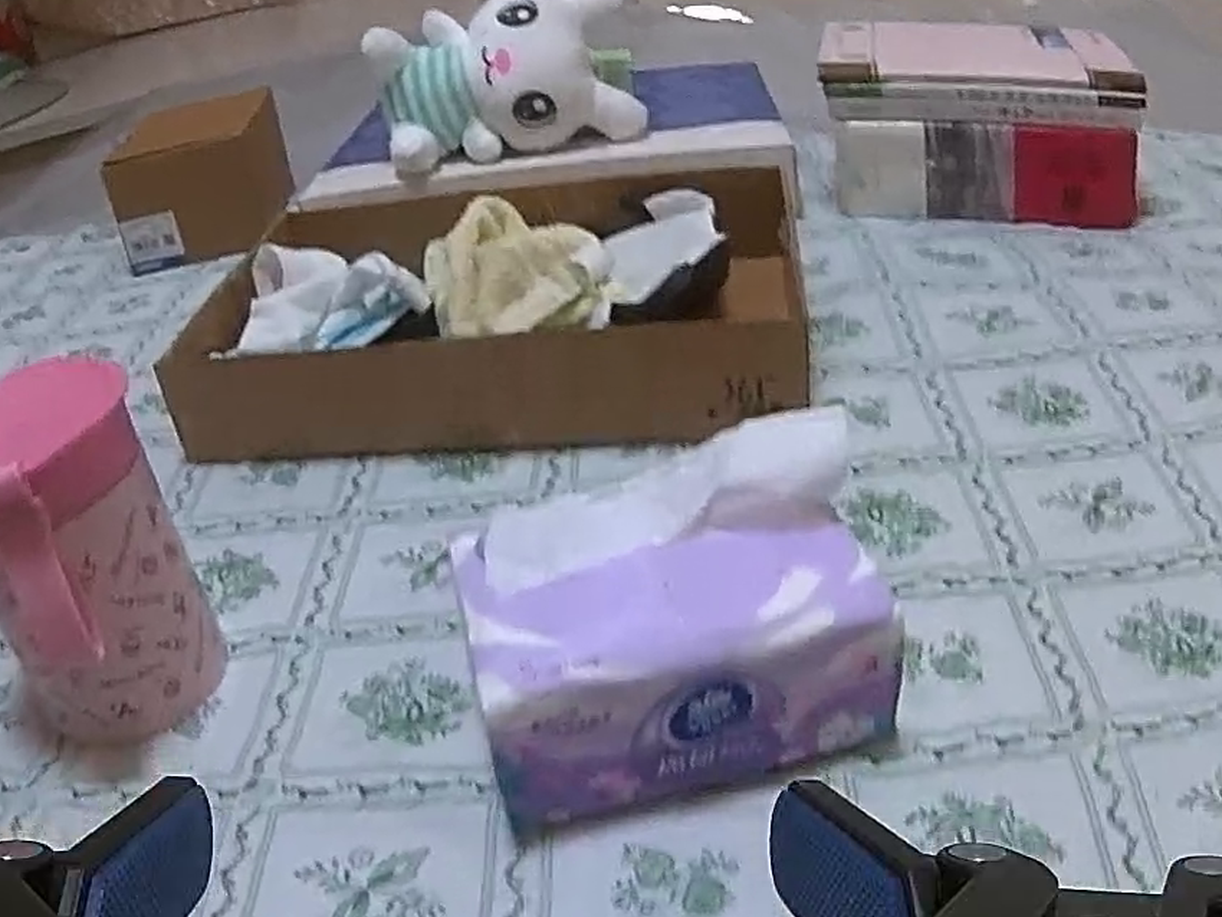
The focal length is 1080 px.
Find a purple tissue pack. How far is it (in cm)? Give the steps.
Position in the image: (682, 636)
Edges: (473, 679), (877, 568)
Span in the image = √((877 - 473)² + (679 - 568)²) = 419 px
Physical span ≈ 13.2 cm
Distance from the camera = focal length × physical span / span in the image = 1080 × 13.2 / 419 = 34.0 cm
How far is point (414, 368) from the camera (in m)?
0.517
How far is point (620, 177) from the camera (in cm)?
64.8
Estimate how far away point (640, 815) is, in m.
0.344
